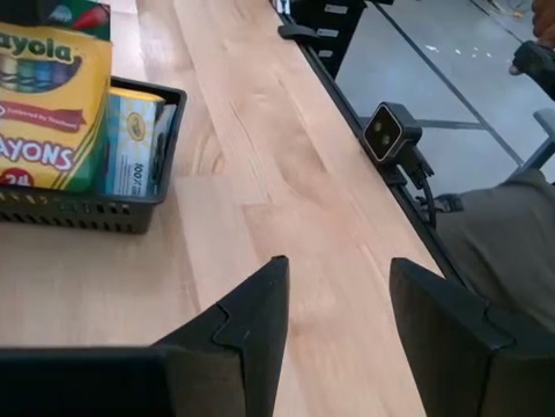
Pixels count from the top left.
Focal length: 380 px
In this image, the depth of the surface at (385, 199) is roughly 0.345 metres.
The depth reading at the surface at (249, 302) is 0.077 metres.
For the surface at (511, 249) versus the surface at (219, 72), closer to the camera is the surface at (219, 72).
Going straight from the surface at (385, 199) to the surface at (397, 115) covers 0.080 metres.
